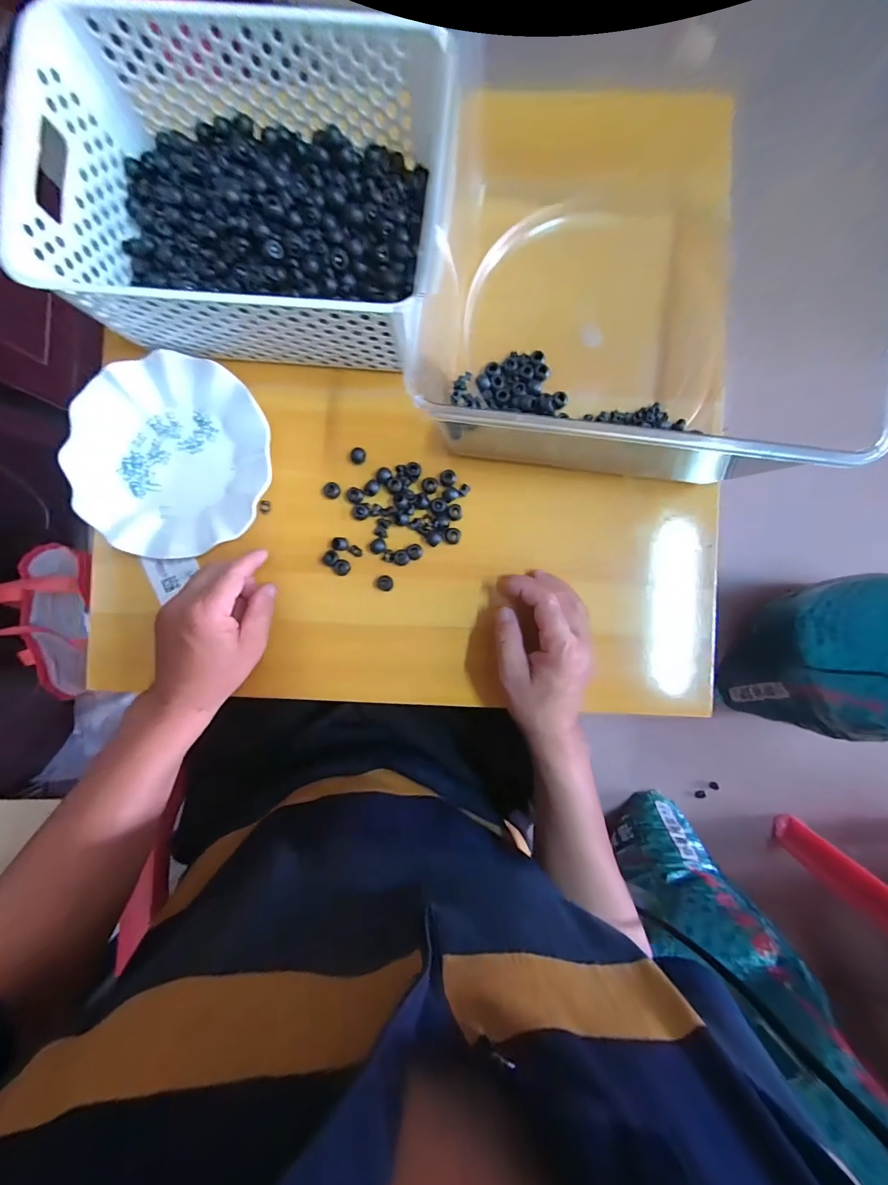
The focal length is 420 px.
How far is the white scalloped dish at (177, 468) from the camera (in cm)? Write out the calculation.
Edges: (58, 455), (270, 455)
Real size ≈ 19.8 cm
Apparent size = 270 − 58 = 212 px
Depth = focal length × real size / apparent size = 420 × 19.8 / 212 = 39.2 cm
